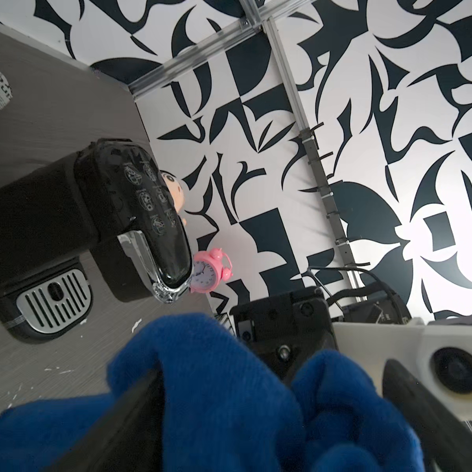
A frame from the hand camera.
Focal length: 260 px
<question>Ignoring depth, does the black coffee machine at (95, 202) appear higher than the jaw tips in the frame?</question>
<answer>yes</answer>
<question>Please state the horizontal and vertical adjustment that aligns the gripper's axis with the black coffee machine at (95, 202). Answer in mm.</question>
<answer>left 199 mm and down 22 mm</answer>
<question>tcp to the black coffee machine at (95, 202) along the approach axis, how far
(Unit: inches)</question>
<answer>8.5 in</answer>
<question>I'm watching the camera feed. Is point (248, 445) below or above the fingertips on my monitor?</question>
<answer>below</answer>
